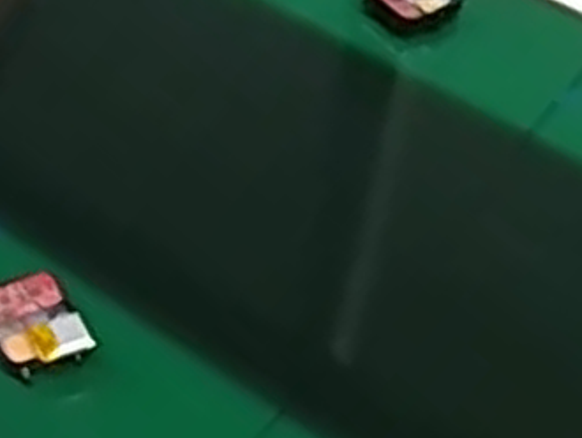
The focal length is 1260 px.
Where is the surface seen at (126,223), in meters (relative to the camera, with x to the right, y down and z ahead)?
(-0.111, 0.003, 0.845)

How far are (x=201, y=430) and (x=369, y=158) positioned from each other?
0.379 m

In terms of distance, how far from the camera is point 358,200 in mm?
853

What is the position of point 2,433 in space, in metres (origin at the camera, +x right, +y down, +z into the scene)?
(-0.108, 0.081, 0.461)

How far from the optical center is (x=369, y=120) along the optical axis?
2.606 ft

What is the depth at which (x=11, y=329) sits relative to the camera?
0.492 meters

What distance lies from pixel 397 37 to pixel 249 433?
0.845ft

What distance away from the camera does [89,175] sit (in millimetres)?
874

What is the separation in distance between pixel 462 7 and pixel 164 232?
273 millimetres

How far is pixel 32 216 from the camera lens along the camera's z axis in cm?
89.2

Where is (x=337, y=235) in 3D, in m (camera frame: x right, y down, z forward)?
(0.031, 0.012, 0.870)

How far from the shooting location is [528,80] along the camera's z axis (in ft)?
2.111

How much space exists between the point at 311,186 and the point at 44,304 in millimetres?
347

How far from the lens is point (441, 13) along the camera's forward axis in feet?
2.164

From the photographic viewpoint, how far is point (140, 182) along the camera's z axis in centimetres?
83.3

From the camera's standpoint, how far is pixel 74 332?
1.566ft
